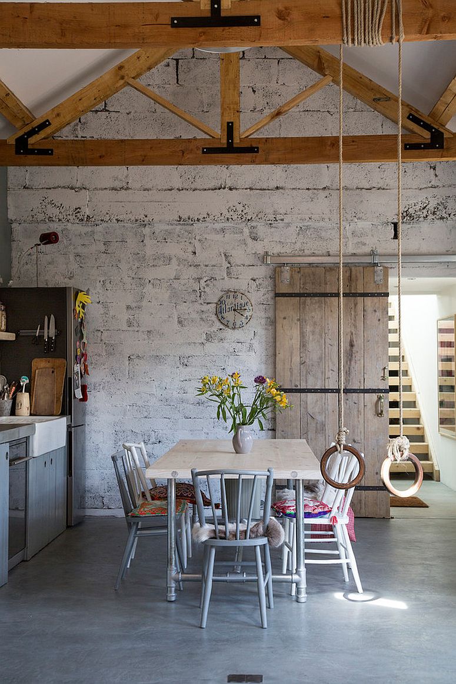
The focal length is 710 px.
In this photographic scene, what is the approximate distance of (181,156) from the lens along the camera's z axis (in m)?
5.75

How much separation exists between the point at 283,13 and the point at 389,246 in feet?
10.5

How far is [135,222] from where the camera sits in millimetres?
6590

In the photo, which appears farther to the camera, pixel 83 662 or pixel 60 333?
pixel 60 333

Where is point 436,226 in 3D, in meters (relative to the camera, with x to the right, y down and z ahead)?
(1.92, -1.06, 6.52)

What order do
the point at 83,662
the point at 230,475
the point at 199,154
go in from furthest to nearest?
the point at 199,154 → the point at 230,475 → the point at 83,662

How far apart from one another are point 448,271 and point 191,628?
4284 millimetres

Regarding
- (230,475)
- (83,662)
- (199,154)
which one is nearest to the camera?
(83,662)

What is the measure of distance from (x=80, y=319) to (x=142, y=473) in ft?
6.51

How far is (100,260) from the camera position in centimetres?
659

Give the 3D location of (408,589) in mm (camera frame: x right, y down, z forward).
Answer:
(1100, 1509, 4312)

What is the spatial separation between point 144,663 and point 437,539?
10.2ft

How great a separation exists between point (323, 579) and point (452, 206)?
3.69 m

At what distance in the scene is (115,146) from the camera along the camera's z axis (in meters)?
5.76

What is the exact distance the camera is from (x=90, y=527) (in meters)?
6.05

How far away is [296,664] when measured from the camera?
3.20 m

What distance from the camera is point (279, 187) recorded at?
6562 mm

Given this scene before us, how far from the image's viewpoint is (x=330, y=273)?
21.4ft

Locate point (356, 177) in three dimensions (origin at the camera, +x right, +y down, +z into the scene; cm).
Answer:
(120, -153, 657)

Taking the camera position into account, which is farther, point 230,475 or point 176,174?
point 176,174

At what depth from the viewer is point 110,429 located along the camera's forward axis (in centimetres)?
656

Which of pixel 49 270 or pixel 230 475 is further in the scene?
pixel 49 270

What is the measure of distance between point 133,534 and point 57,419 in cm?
162
